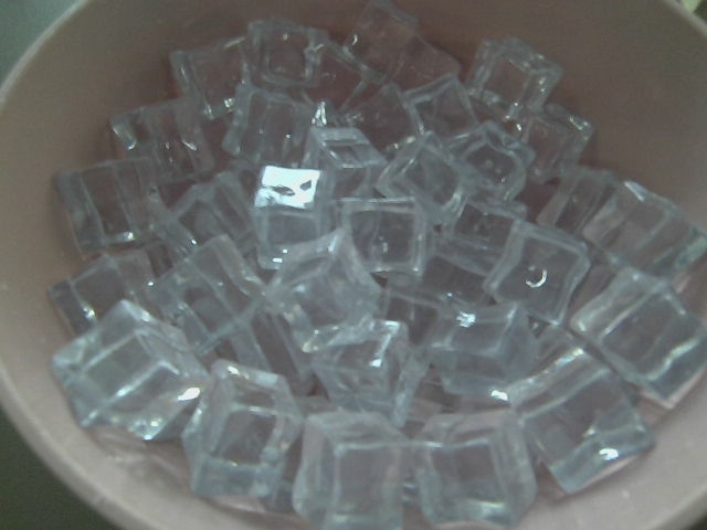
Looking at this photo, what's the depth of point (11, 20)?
Measured from the camera, point (11, 20) is 29.0 cm away.
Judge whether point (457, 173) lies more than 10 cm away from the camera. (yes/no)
yes
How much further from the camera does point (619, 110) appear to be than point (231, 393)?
How much farther point (619, 110) is than point (231, 393) from the camera: 5.3 cm.
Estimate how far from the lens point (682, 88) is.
In camera coordinates, point (682, 88) has a depth of 16.8 cm.
